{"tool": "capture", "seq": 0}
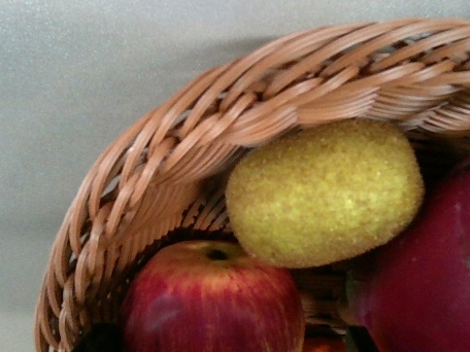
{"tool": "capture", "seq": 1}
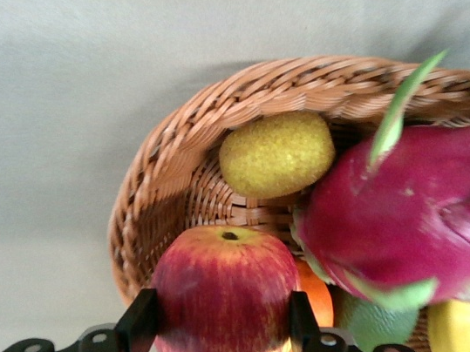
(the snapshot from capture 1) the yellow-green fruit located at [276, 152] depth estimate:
6.9 inches.
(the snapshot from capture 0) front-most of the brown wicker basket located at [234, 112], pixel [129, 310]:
The brown wicker basket located at [234, 112].
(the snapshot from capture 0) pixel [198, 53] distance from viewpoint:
6.6 inches.
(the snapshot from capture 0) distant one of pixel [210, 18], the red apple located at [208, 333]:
Pixel [210, 18].
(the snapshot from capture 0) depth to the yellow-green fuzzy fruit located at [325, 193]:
4.4 inches.
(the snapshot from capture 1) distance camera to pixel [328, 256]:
7.2 inches.
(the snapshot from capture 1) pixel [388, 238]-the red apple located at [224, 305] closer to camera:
The red apple located at [224, 305].
